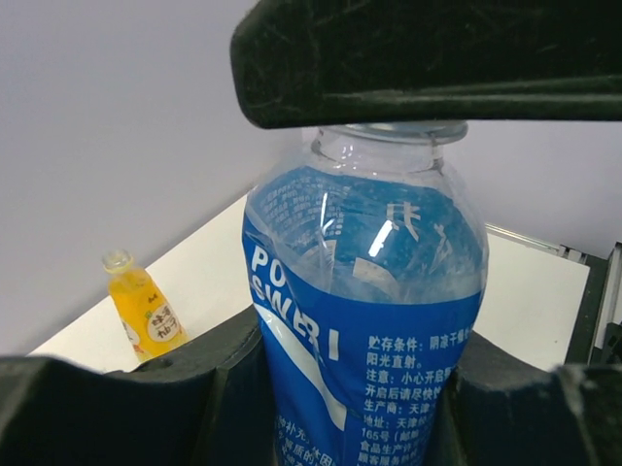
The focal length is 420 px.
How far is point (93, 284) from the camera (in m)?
0.692
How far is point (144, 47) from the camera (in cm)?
62.8
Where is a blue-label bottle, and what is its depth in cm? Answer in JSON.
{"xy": [366, 291], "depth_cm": 6.8}
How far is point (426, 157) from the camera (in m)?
0.078
